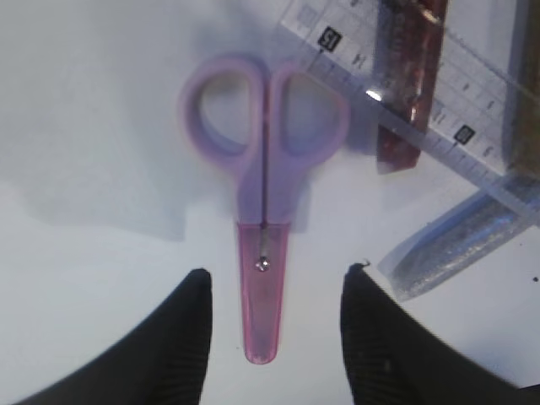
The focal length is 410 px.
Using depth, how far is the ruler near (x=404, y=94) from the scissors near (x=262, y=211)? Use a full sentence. The vector from the ruler near (x=404, y=94) to the scissors near (x=262, y=211) has a length of 0.058 m.
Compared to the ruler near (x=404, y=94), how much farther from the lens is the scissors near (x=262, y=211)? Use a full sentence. The depth of the scissors near (x=262, y=211) minus the depth of the ruler near (x=404, y=94) comes out to 0.023 m.
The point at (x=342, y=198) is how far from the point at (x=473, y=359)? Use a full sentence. The point at (x=342, y=198) lies at a distance from the point at (x=473, y=359) of about 0.107 m.
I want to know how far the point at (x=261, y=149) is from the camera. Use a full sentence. The camera is separated from the point at (x=261, y=149) by 0.134 m.
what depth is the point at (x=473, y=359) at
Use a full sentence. The point at (x=473, y=359) sits 0.188 m from the camera.
